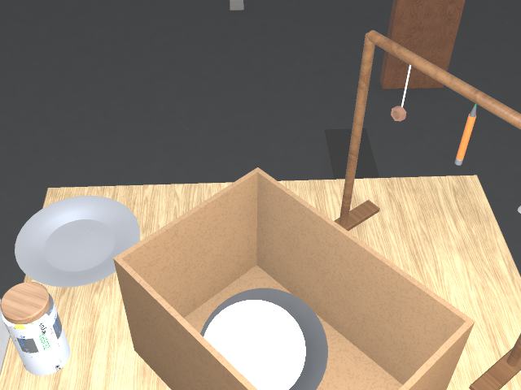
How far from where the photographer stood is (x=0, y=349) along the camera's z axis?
1.500 m

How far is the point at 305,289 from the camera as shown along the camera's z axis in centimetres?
103.7

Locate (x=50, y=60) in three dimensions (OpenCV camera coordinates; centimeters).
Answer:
(-104.3, -66.8, 322.6)

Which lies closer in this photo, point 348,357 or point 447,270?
point 348,357

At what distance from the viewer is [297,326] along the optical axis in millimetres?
951

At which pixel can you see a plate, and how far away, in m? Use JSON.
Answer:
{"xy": [76, 240], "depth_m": 1.155}

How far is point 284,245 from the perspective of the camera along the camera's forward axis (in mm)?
1019

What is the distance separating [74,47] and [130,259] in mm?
2703

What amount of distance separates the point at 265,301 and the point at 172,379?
177mm

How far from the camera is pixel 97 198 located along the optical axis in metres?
1.211

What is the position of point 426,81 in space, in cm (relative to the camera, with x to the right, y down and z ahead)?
(77.9, -53.4, 306.0)

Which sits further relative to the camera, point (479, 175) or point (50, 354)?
point (479, 175)

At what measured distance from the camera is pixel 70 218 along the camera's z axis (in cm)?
119.1

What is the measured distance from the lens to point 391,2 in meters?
3.684

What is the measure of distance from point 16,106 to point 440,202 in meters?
2.287

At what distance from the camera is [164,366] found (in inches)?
36.28

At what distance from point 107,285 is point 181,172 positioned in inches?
62.18

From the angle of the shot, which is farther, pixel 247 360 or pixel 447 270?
pixel 447 270
